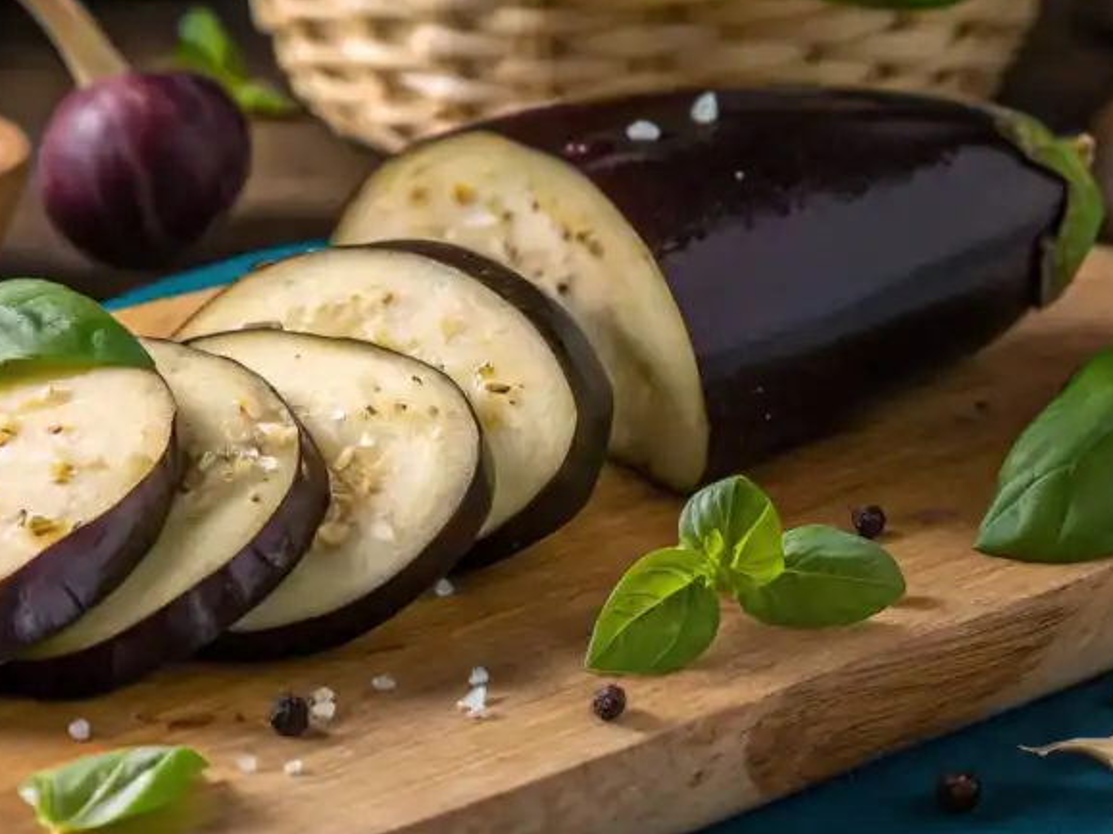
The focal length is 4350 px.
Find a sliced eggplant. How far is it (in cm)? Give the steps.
Position in the image: (758, 250)
Edge pixels: (335, 237), (1083, 256)
Apparent size = √((1083 − 335)² + (256 − 237)²) = 748 px
Real size ≈ 15.1 cm
Distance = focal length × real size ÷ apparent size = 4350 × 15.1 ÷ 748 = 87.8 cm
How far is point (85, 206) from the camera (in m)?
0.996
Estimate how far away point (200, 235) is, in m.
1.009
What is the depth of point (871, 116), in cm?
89.7
